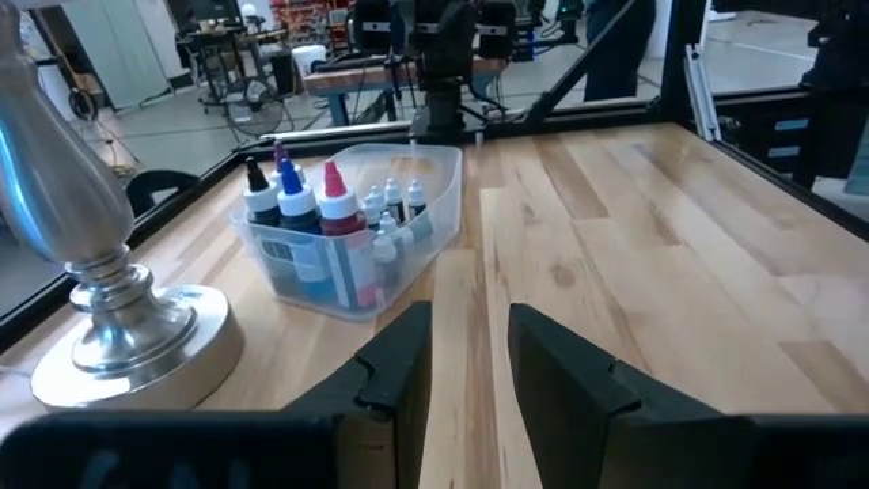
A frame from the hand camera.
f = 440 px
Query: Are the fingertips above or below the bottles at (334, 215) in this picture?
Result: The fingertips appear below the bottles at (334, 215) in the picture.
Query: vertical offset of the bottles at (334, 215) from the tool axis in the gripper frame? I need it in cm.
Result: It's 3.3cm down in the gripper's frame.
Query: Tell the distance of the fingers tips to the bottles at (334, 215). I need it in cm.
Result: About 23.9cm straight-line.
